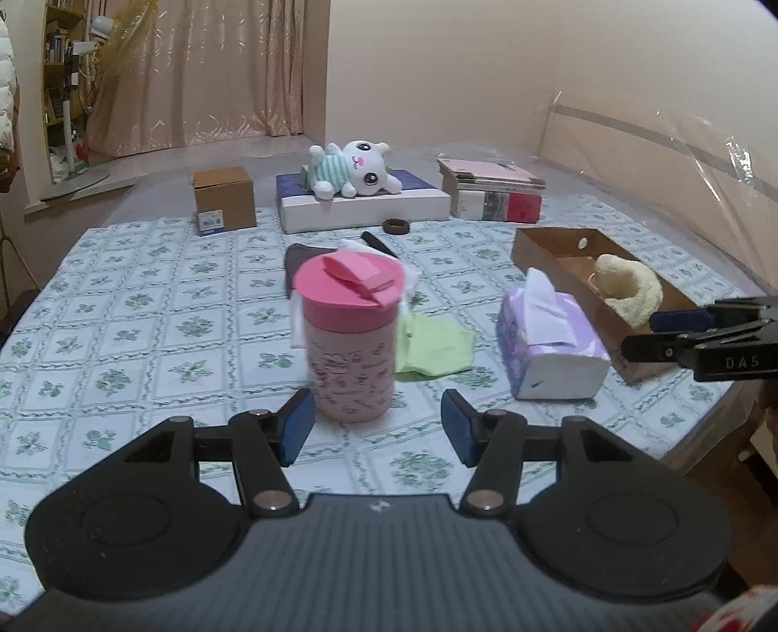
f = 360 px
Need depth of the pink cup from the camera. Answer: approx. 27.7 centimeters
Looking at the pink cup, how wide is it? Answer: approx. 8.0 centimeters
